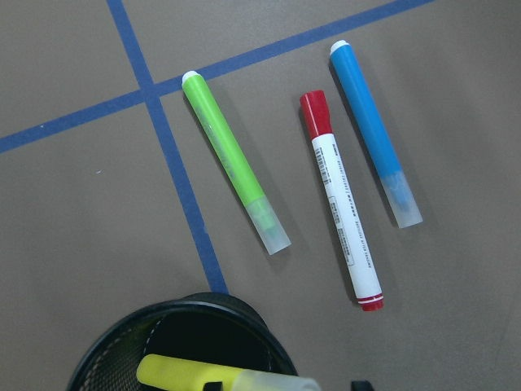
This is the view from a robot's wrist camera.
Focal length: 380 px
nearer of the yellow highlighter and the green pen: the yellow highlighter
the green pen located at column 252, row 195 to the yellow highlighter located at column 168, row 374 straight line: 11.1 centimetres
breadth of the green pen: 1.5 centimetres
the green pen end-to-end length: 13.1 centimetres
